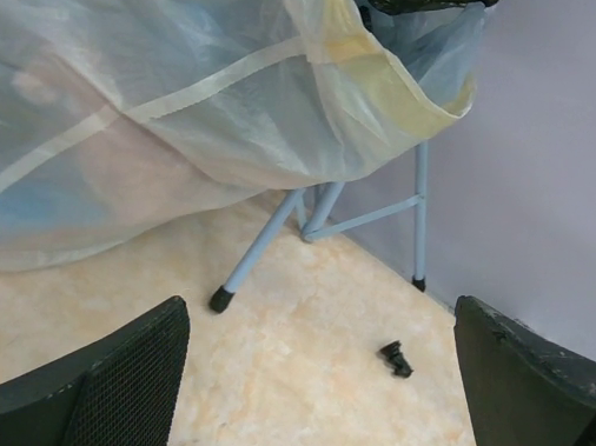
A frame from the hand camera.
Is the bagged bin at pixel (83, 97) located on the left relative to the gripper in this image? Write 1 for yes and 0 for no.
1
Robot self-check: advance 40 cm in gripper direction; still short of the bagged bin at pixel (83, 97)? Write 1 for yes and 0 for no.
0
